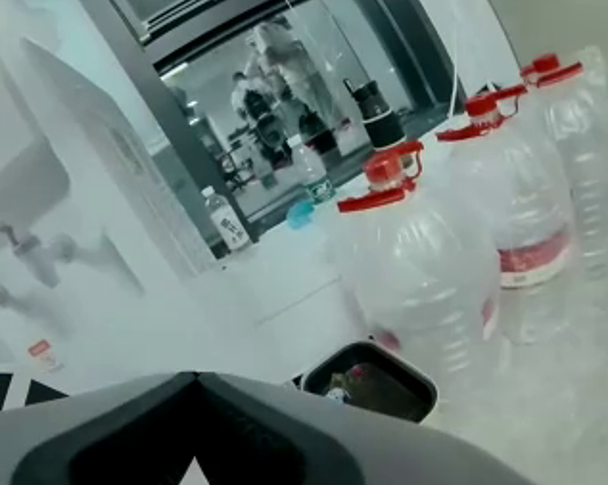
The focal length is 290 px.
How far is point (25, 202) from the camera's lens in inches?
6.80

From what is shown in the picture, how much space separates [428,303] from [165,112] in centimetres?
76.4

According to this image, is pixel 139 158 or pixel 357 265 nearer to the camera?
pixel 139 158

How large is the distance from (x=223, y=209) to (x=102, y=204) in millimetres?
560

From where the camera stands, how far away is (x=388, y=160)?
49.5 centimetres

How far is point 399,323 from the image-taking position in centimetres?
52.0

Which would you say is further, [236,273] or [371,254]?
[236,273]

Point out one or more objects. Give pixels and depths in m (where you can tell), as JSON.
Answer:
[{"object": "water bottles", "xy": [440, 263]}, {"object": "bin", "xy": [369, 378], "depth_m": 0.568}]

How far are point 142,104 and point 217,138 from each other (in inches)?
11.57

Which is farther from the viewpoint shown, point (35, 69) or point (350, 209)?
point (350, 209)

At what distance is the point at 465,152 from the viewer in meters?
0.519

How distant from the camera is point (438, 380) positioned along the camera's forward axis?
1.750ft

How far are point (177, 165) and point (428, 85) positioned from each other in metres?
0.983

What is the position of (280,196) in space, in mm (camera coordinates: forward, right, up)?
(1025, -77, 162)

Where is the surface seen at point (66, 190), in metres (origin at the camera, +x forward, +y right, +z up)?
(0.195, -0.206, 0.048)

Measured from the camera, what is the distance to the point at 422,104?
1.159 metres

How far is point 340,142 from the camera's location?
123.3 centimetres

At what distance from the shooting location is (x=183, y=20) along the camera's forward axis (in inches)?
26.71
